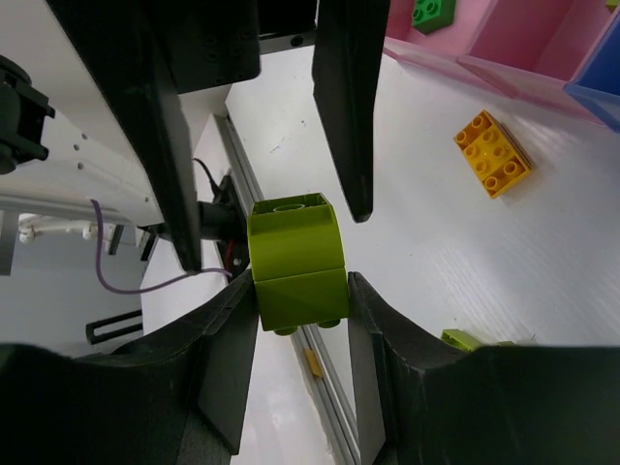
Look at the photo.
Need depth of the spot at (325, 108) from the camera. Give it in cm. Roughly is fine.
roughly 16 centimeters
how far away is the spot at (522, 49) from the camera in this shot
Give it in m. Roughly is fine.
roughly 0.26 meters
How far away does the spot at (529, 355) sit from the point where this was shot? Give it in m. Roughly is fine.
roughly 0.03 meters
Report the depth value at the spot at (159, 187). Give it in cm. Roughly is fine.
roughly 12 centimeters
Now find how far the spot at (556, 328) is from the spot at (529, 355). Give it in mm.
roughly 254 millimeters
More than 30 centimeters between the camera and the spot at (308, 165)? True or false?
true
